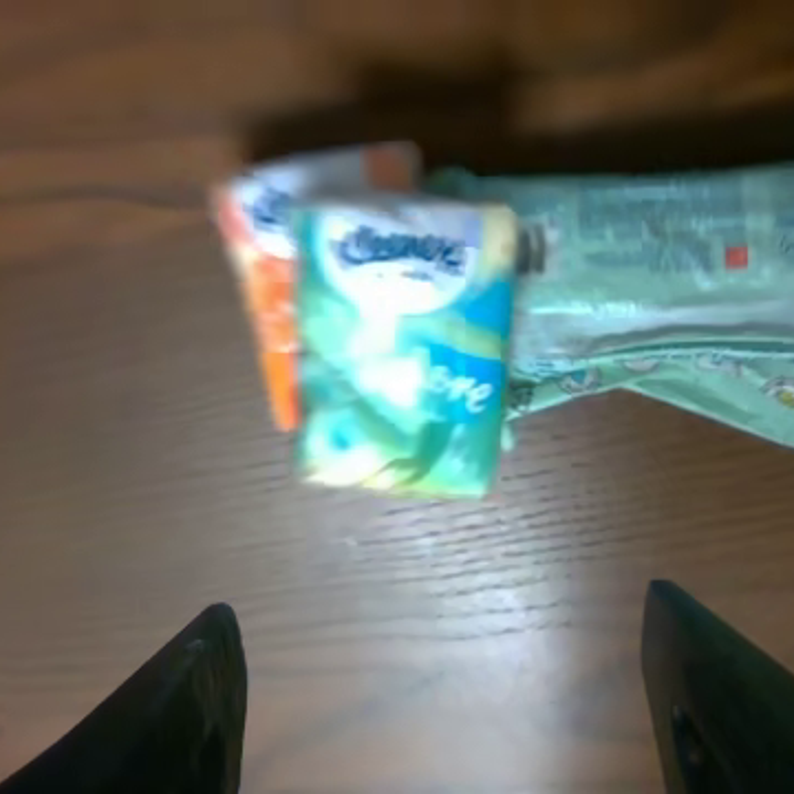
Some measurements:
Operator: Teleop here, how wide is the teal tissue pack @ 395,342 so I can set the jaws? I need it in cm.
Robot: roughly 5.0 centimeters
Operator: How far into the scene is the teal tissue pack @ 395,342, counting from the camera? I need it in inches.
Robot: roughly 6.6 inches
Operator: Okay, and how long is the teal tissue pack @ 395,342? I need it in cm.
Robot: roughly 7.3 centimeters
